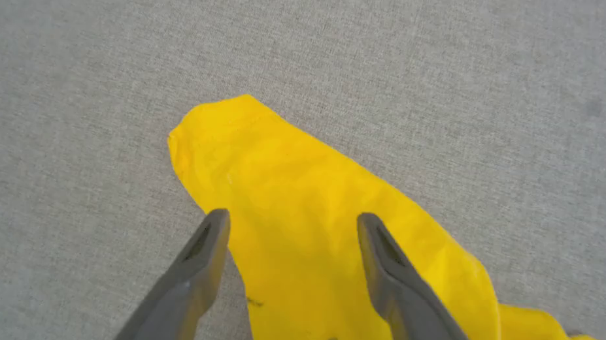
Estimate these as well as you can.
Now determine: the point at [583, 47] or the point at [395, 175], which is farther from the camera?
point at [583, 47]
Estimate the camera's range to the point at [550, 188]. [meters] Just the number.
0.161
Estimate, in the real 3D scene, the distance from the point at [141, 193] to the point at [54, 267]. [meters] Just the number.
0.054
